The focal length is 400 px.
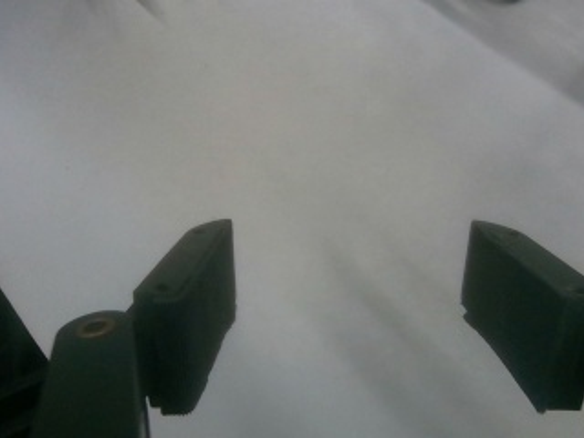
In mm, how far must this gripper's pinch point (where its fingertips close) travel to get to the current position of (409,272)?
61

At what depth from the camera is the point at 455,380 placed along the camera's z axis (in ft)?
0.484

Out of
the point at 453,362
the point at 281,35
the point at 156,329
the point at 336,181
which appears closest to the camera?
the point at 156,329

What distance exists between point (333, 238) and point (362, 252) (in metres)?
0.014

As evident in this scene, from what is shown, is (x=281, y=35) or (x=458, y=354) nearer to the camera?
(x=458, y=354)

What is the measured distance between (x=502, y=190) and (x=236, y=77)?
13.5 cm

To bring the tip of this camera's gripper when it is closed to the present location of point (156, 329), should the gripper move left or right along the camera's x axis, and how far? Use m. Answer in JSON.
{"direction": "left", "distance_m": 0.038}

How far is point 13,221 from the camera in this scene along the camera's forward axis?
0.633 feet

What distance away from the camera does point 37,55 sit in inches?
8.64

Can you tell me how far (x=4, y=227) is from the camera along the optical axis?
19.3cm

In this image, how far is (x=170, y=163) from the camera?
190mm

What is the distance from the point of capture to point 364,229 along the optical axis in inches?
6.63

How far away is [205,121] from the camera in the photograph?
19.4 cm

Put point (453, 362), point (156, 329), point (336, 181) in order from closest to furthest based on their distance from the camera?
point (156, 329)
point (453, 362)
point (336, 181)

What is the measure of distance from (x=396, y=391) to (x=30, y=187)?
0.627 ft

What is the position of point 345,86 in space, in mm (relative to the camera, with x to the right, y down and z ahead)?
(26, -63, 188)

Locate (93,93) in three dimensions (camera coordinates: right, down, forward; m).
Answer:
(-0.101, -0.064, 0.207)

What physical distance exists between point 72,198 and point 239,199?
8.1 cm

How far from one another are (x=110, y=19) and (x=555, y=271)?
240mm

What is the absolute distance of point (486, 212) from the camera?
163 mm

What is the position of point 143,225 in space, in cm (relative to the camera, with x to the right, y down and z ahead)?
(-6.7, 0.3, 18.3)

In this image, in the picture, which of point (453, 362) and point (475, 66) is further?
point (475, 66)

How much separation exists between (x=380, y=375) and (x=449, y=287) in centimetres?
4.4

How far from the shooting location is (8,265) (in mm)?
187

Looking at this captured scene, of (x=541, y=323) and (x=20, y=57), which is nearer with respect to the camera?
(x=541, y=323)

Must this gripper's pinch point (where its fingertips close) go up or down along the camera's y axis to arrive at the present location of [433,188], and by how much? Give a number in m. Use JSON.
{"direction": "up", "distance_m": 0.020}

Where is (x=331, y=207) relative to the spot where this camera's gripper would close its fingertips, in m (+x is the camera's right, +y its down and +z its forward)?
(0.002, -0.012, 0.061)
